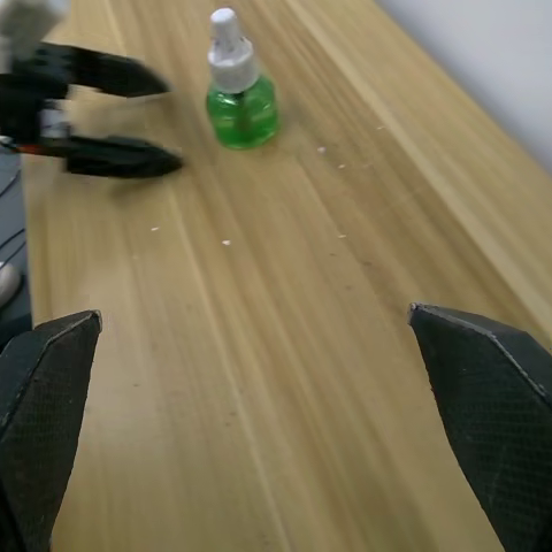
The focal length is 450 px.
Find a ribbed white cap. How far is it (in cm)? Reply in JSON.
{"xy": [235, 71], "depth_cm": 26.0}
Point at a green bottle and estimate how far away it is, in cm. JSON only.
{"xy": [239, 102], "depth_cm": 28.0}
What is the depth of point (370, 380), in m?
0.221
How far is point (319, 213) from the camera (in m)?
0.274
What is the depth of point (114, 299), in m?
0.278
